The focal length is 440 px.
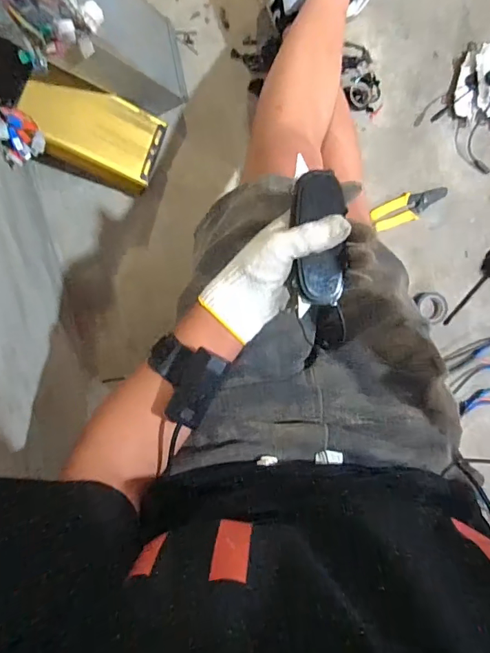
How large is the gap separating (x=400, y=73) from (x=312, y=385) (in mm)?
709

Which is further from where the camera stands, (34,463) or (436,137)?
(436,137)

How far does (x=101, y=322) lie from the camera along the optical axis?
75.6cm

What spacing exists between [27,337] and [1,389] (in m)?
0.114

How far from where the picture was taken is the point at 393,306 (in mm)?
501

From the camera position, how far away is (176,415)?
39.2cm

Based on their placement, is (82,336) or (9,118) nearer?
(9,118)

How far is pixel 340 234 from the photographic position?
391mm

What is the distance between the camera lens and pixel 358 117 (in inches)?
32.00

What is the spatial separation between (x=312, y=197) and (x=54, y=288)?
46.9 centimetres

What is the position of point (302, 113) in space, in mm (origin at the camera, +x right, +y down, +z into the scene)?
(76, -281, 575)

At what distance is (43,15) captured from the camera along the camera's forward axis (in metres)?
0.475

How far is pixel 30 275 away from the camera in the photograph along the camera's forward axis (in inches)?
23.98

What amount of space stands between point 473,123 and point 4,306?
866mm

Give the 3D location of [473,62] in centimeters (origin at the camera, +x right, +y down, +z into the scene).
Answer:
(42.4, -49.1, 81.0)

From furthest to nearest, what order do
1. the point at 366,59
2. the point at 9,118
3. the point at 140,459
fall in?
the point at 366,59, the point at 9,118, the point at 140,459

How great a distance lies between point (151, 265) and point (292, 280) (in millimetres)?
420

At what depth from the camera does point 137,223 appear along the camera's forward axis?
2.562 feet

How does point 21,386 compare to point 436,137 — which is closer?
point 21,386

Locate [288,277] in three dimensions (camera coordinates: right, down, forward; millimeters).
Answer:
(43, -48, 428)

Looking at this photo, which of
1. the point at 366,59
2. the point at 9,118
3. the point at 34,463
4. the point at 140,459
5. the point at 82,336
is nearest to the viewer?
the point at 140,459

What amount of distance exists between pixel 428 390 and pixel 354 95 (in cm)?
61.3

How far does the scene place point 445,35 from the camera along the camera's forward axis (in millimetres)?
831
